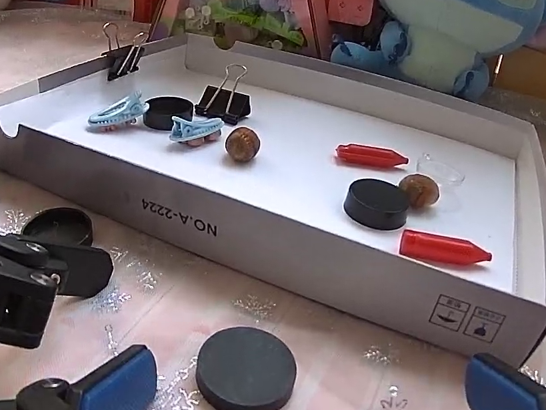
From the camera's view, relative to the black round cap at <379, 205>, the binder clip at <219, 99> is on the left.
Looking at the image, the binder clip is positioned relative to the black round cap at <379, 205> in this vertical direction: up.
